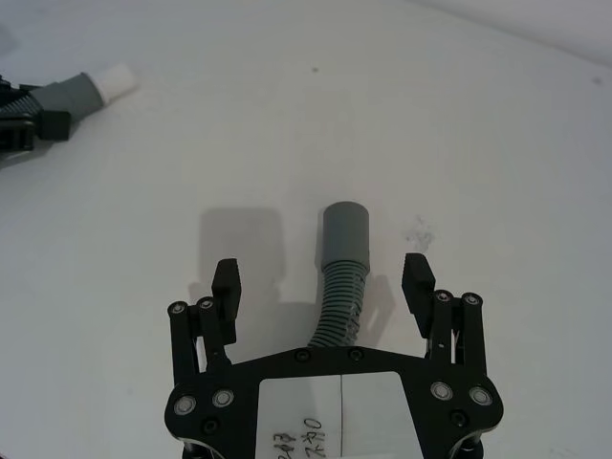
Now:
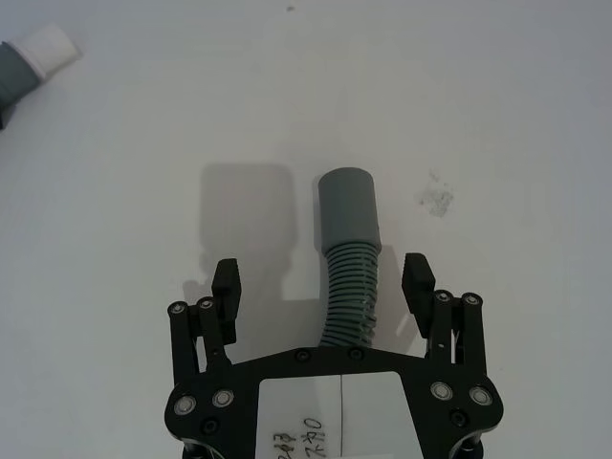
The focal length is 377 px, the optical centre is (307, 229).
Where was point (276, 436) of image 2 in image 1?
on the gripper
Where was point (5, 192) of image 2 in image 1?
[62, 191]
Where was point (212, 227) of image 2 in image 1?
[229, 239]
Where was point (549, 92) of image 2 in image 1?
[522, 161]
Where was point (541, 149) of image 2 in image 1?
[512, 207]
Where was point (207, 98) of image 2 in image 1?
[237, 134]
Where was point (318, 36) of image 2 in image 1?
[335, 95]
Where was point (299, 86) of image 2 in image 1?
[315, 133]
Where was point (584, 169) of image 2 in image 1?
[547, 227]
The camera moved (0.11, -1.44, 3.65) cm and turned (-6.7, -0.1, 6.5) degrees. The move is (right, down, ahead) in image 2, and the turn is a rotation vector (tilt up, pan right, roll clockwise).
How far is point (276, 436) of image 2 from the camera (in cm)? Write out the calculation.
Same point in image 1: it moves with the camera, so can't triangulate
Estimated depth ≈ 9.6 cm
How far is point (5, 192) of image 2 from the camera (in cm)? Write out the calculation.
Same point in image 1: (62, 191)
Lens distortion: small
Without the rotation = (62, 191) rotated by (6.7, 0.1, -6.5) degrees = (54, 175)
Parallax in x = 54 − 5 = 49 px
Pixels from centre = 54 − 307 = -253 px
Depth = (focal length × move right − pixels from centre × move ahead) / parallax = (377 × 0.11 − (-253) × 3.65) / 49 = (41.47 − (-923.45)) / 49 = 964.92 / 49 = 19.7 cm
